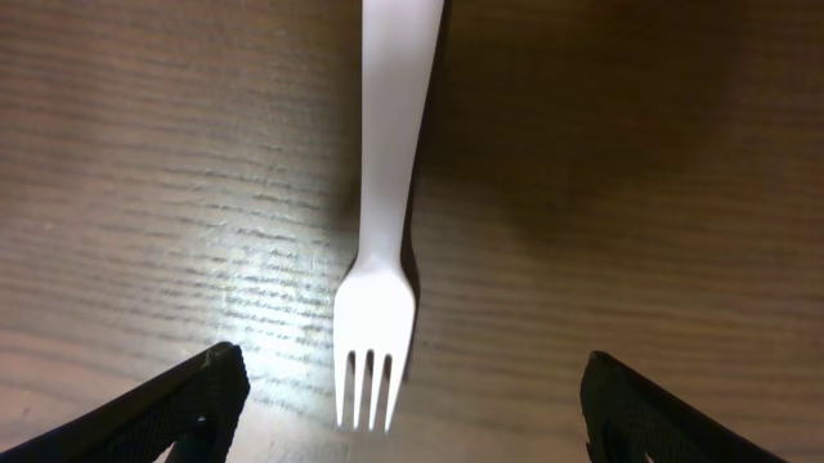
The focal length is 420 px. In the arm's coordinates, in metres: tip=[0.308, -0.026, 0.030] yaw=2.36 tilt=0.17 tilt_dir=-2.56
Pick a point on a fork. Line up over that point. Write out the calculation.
Fork: pixel (374, 322)
Where the gripper would land: (403, 307)
Error right in the picture ~ -0.010 m
Error up in the picture ~ -0.006 m
Picture right, in the arm's axes = (cos(yaw), sin(yaw)) = (cos(2.36), sin(2.36)) = (-0.710, 0.704)
Picture up, in the arm's axes = (-sin(yaw), cos(yaw)) = (-0.704, -0.710)
Move = error right * picture right + error up * picture up = -0.010 * (-0.710, 0.704) + (-0.006) * (-0.704, -0.710) = (0.011, -0.003) m
New position = tip + move = (0.308, -0.026) + (0.011, -0.003) = (0.319, -0.029) m
Length of the move = sqrt(0.011**2 + (-0.003)**2) = 0.011 m
Already lined up (within 0.02 m)? 0.011 < 0.02, so yes
